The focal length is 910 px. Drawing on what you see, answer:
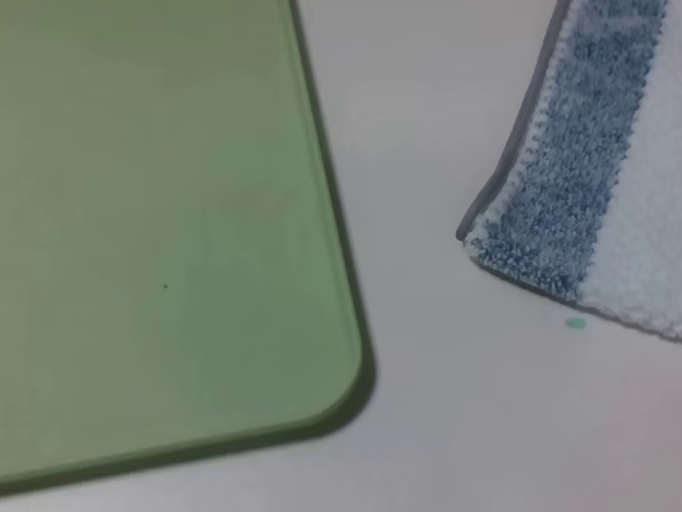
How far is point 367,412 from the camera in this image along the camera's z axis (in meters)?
0.383

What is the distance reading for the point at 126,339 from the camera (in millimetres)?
409

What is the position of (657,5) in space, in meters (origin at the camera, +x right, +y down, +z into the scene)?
(0.164, -0.130, 0.485)

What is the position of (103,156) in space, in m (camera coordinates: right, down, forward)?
(-0.122, -0.051, 0.470)

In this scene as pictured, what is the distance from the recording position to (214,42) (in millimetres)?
511

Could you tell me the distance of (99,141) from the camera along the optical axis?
0.476 metres

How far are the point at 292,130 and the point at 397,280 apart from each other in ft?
0.347

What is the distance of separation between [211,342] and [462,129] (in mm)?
169

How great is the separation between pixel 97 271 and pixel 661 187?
26.9 cm

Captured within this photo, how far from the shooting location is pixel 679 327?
39.6cm

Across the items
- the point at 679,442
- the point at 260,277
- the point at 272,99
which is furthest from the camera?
the point at 272,99

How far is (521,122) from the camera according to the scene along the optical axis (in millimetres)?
463

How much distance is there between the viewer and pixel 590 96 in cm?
46.4

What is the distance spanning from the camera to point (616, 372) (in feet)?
1.270

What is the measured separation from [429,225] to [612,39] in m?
0.143

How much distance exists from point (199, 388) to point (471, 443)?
118 millimetres

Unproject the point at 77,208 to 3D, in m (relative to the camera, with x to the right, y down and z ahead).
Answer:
(-0.131, -0.023, 0.452)

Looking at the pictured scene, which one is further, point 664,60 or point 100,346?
point 664,60

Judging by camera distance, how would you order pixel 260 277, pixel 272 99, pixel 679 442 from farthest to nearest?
1. pixel 272 99
2. pixel 260 277
3. pixel 679 442

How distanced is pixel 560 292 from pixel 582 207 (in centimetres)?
4.8

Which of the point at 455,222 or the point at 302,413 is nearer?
the point at 302,413

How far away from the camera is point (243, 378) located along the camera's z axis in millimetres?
394
